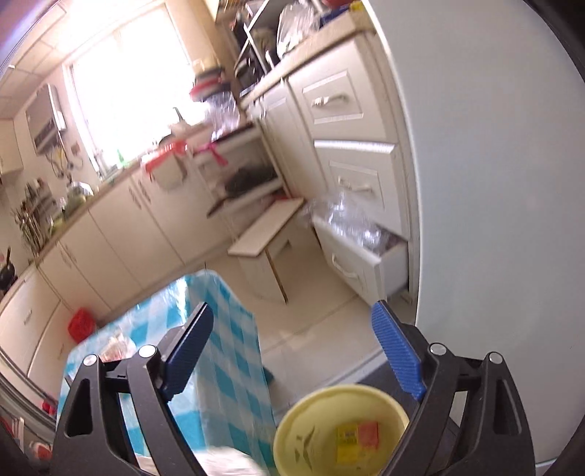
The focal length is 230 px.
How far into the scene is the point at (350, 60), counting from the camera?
29.9 centimeters

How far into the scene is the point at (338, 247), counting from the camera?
63.6 centimeters

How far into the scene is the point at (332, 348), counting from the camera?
65.1 centimeters

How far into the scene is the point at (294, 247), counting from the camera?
116.9 centimeters

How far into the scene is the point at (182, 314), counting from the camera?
34.3 centimeters

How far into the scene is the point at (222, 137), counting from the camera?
90.6 centimeters

